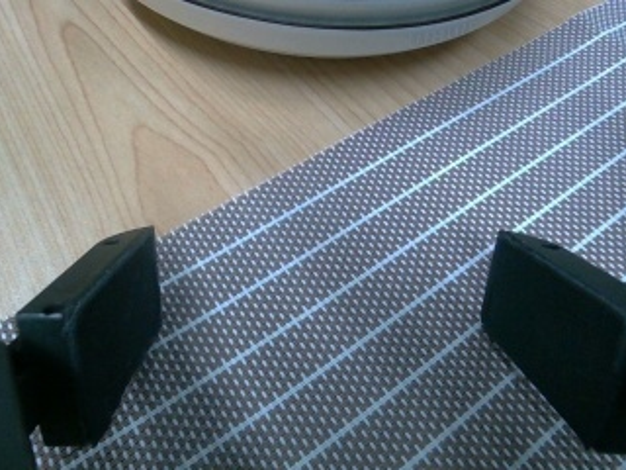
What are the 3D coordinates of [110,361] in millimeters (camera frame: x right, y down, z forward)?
(-34, 21, 69)

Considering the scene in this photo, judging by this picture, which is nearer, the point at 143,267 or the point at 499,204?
the point at 143,267

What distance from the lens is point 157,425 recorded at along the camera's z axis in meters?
0.09

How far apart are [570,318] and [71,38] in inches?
6.58

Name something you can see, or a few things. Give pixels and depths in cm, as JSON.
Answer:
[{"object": "white plate", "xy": [325, 26], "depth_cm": 10.8}]

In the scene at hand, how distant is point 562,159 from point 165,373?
5.04 inches

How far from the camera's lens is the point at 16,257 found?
10.3 cm

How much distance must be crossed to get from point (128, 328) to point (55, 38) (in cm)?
12.4

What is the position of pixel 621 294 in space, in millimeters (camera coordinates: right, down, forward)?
(44, 9, 65)

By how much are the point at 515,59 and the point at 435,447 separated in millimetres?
133

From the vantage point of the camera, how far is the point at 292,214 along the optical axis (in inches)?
4.58

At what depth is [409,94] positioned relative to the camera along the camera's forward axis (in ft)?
0.47

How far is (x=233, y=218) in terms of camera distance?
11.4cm

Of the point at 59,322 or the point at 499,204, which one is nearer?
the point at 59,322

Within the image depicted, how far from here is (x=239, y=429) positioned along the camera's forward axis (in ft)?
0.29

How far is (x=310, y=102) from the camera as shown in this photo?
137 millimetres

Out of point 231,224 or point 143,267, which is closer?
point 143,267

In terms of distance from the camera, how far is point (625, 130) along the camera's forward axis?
0.14 m
